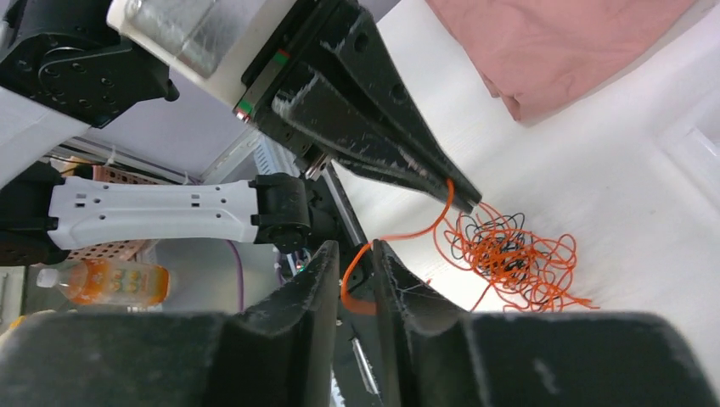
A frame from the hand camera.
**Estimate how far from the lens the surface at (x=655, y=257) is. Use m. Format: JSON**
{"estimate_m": 0.335}

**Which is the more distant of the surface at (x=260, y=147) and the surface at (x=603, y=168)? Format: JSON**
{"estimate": "surface at (x=260, y=147)"}

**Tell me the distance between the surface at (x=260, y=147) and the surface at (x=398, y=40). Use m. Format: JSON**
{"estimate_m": 0.319}

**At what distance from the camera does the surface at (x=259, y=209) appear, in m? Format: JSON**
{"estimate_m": 0.432}

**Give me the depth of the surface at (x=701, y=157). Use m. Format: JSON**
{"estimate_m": 0.305}

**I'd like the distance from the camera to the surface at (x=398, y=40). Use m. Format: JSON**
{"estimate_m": 0.580}

